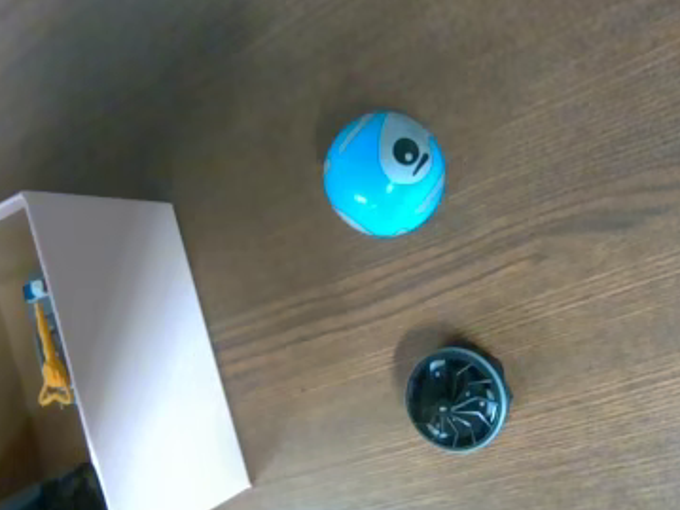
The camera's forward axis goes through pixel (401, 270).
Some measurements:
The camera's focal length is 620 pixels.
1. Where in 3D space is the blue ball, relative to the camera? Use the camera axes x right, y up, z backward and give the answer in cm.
(-0.8, 4.7, -28.0)
